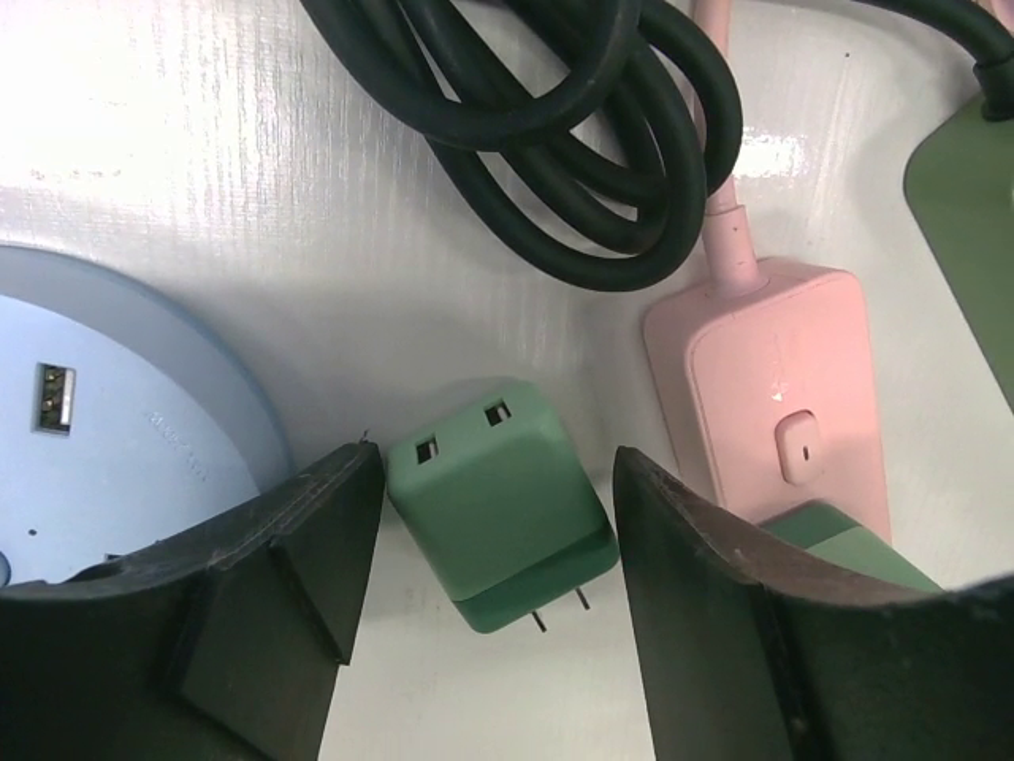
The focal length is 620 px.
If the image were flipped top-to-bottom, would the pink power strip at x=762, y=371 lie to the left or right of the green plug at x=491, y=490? right
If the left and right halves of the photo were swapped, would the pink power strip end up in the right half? no
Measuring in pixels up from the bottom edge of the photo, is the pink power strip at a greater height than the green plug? yes
